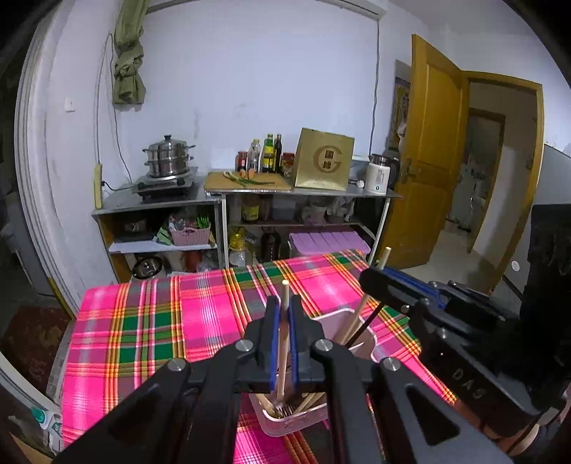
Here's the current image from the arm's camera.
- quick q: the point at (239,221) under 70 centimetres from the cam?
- no
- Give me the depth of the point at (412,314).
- Estimated at 10.1 centimetres.
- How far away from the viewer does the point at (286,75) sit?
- Roughly 114.0 centimetres from the viewpoint.
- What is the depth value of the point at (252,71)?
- Looks like 108.1 centimetres.
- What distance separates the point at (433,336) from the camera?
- Around 7.5 centimetres.
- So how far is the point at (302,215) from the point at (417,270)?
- About 128.3 centimetres, straight-line.
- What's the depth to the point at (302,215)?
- It's roughly 154.1 centimetres from the lens.
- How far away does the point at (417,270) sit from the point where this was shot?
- Roughly 182.3 centimetres.
